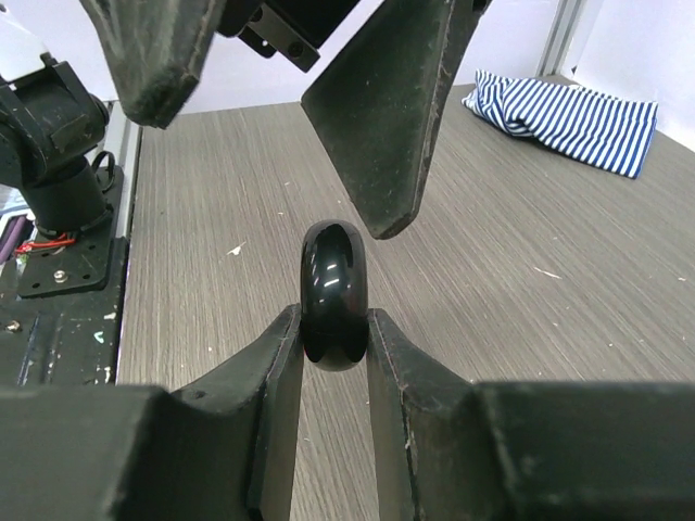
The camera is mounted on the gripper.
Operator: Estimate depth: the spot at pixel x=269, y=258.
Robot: Seen from the camera, the spot at pixel x=269, y=258 lies at a depth of 40.1 cm.
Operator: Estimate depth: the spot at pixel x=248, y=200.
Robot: Seen from the camera, the spot at pixel x=248, y=200 lies at a depth of 46.8 cm.
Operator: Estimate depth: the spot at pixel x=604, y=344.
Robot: Seen from the camera, the spot at pixel x=604, y=344 lies at a depth of 33.4 cm.
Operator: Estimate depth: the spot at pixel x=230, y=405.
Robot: Seen from the camera, the spot at pixel x=230, y=405 lies at a depth of 6.4 cm.
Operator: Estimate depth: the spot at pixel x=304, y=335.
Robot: Seen from the camera, the spot at pixel x=304, y=335 lies at a depth of 12.7 cm.
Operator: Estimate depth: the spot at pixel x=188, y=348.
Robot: Seen from the camera, the spot at pixel x=188, y=348 lies at a depth of 32.7 cm.
